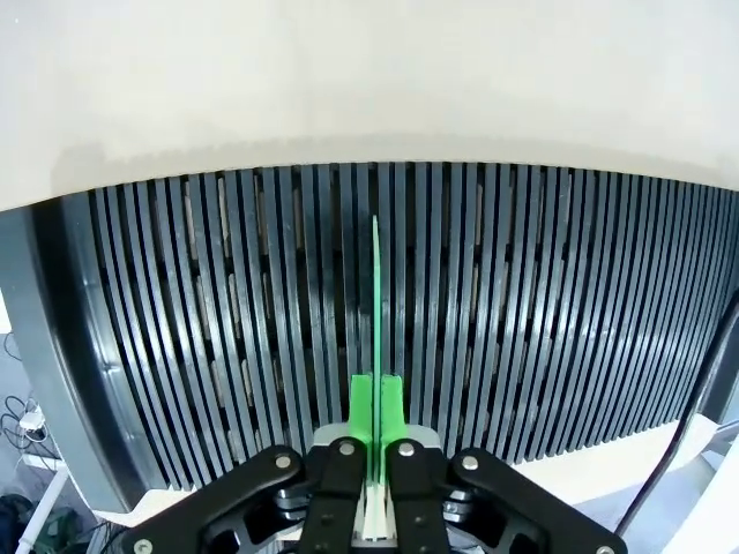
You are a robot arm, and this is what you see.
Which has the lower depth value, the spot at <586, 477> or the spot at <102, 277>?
Closer: the spot at <102, 277>

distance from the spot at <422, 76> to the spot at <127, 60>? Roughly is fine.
About 6 inches.

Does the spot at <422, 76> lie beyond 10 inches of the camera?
No

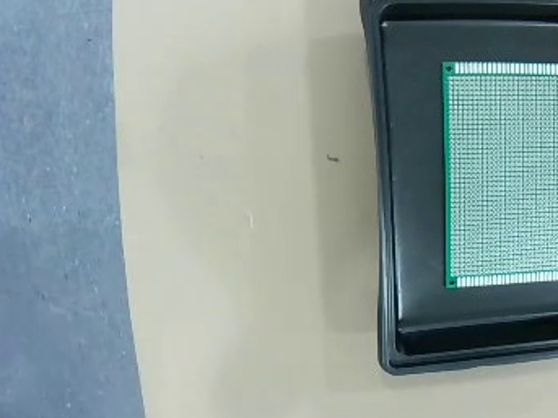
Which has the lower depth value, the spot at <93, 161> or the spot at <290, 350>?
Closer: the spot at <290, 350>

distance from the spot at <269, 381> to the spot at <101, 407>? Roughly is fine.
About 43 inches.

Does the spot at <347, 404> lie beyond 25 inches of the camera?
No

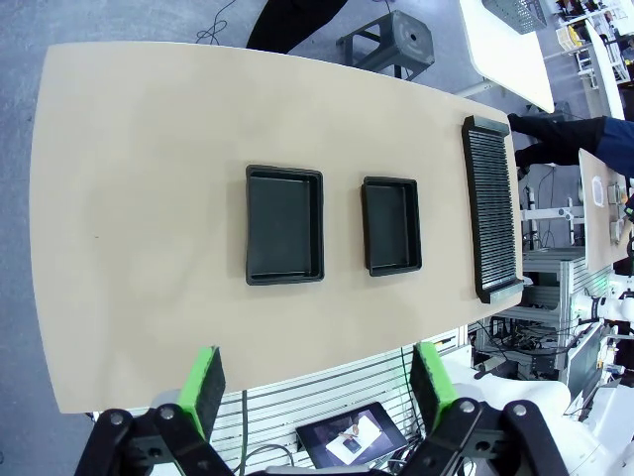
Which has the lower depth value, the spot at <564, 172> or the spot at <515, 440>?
Closer: the spot at <515, 440>

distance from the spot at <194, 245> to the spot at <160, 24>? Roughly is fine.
About 51 inches.

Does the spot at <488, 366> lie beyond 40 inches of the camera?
Yes

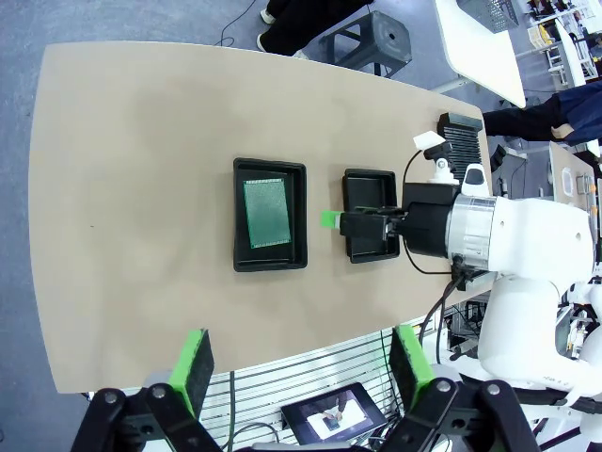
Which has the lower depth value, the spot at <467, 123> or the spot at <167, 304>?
Closer: the spot at <167, 304>

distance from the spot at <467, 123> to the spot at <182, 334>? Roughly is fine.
About 35 inches.

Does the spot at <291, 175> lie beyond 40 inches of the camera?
No

